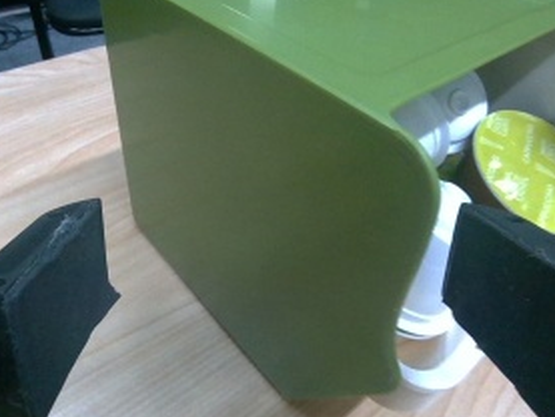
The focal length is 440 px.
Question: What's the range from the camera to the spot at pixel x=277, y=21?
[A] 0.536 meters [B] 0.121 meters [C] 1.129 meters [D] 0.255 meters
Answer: [B]

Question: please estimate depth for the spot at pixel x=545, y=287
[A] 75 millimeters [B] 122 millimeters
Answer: [A]

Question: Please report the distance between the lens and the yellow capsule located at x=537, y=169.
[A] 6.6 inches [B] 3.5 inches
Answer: [A]

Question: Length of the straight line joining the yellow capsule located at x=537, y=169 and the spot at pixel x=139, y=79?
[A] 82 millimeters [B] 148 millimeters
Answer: [B]

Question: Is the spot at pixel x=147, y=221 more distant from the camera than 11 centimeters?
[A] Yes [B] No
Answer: [A]

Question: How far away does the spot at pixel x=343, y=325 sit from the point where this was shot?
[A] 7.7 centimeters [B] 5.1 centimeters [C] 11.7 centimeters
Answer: [C]

